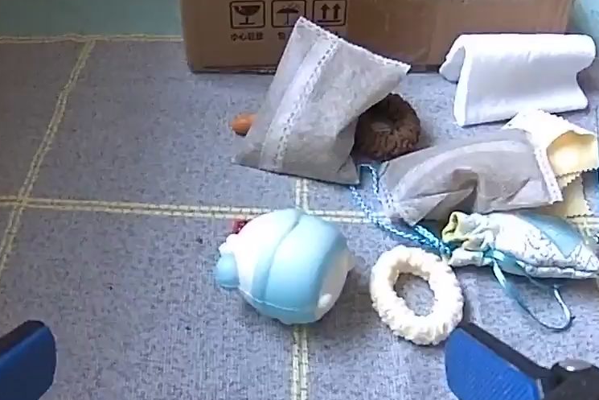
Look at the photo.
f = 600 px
1. Suppose the blue tasselled pouch got nudged directly away from the brown scrunchie near <391, 126>. Would it move to the right or left in the image?
Right.
2. When the light blue plush toy and the cream scrunchie near <416, 295> are slid together sideways, which edge of the light blue plush toy makes contact, left or right?
Right.
3. Which direction, right or left from the camera's perspective, does the blue tasselled pouch travel if someone pushes it directly away from the brown scrunchie near <391, 126>?
Right.
4. If this photo were rotated a full 360 degrees, would the light blue plush toy end up to the left or right of the cream scrunchie near <416, 295>?
Left.
5. Sorting the brown scrunchie near <391, 126> and the light blue plush toy by pixel row counted from the top, smallest first, which ends up first in the list: the brown scrunchie near <391, 126> or the light blue plush toy?
The brown scrunchie.
